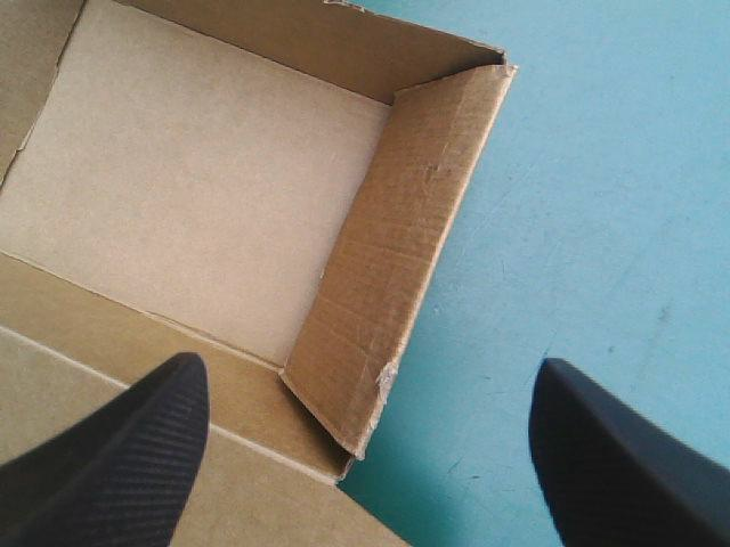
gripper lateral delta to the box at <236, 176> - 8.1 centimetres left
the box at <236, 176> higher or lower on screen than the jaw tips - higher
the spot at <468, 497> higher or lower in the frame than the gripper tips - lower
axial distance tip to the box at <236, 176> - 23.9 centimetres
